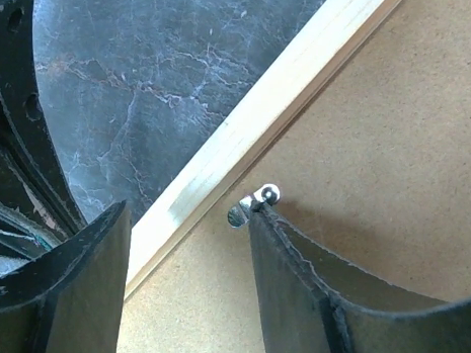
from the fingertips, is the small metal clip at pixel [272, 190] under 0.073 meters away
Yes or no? Yes.
